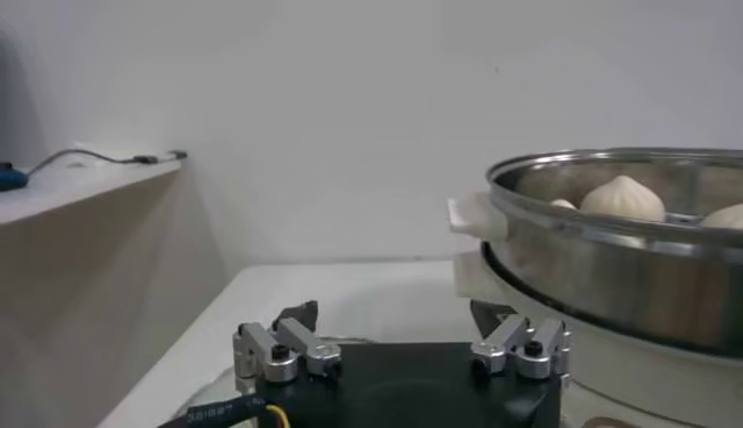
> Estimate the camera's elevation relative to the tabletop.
29.9 cm
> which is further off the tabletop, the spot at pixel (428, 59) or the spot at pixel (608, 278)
the spot at pixel (428, 59)
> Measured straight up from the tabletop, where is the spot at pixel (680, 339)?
15.9 cm
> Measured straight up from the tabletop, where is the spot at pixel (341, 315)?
0.0 cm
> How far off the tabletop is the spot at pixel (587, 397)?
9.0 cm
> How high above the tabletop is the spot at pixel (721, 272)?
20.2 cm
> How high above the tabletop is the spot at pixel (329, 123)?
24.9 cm
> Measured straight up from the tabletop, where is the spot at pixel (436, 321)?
0.0 cm
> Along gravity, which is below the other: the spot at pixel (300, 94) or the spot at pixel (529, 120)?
the spot at pixel (529, 120)
